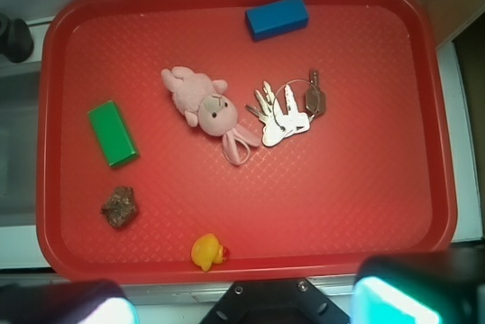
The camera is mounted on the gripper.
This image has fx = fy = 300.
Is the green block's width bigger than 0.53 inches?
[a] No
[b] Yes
b
